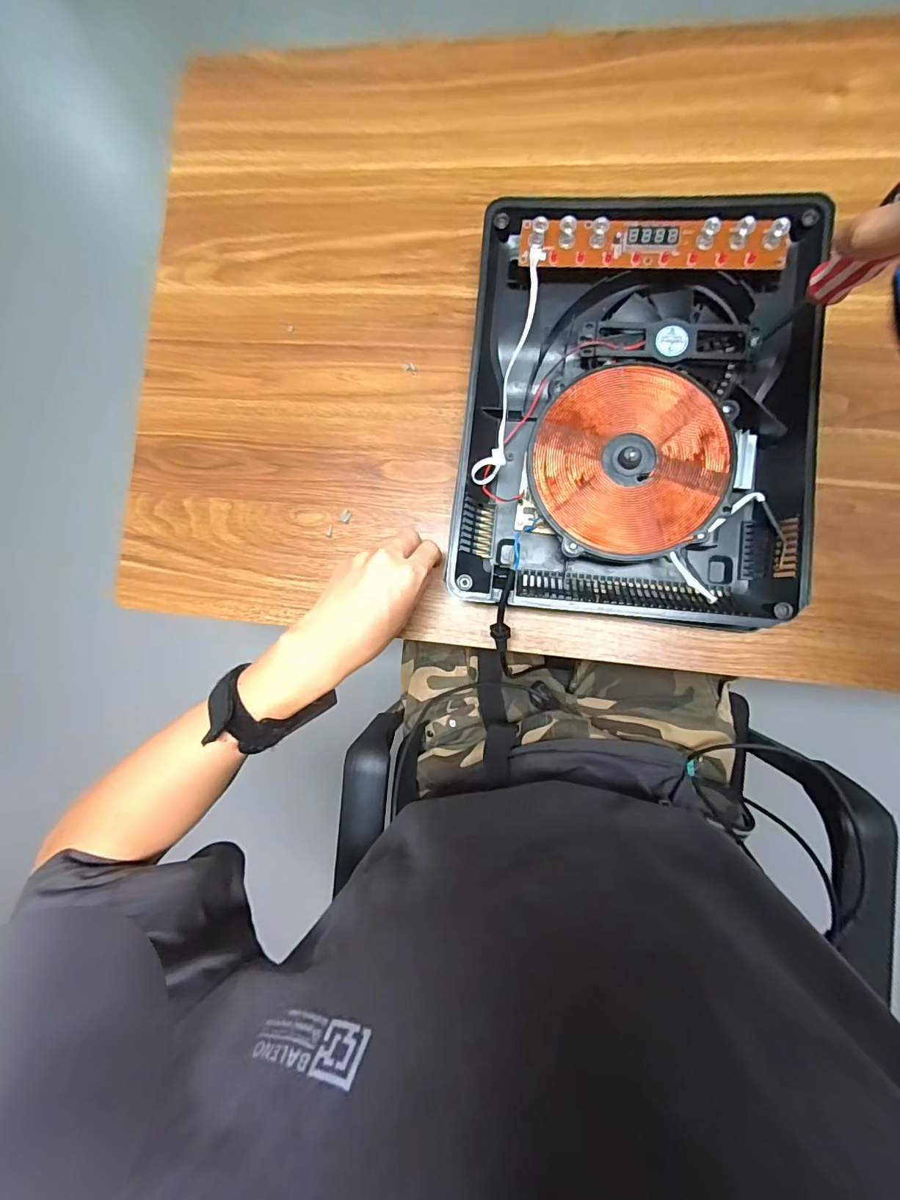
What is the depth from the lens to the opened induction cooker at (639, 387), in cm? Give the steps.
Edges: (639, 197), (639, 620)
Real size across the view ≈ 35.6 cm
Size in pixels = 620 - 197 = 423 px
Focal length ≈ 470 px
Distance = focal length · real size / size in pixels = 470 · 35.6 / 423 = 39.6 cm
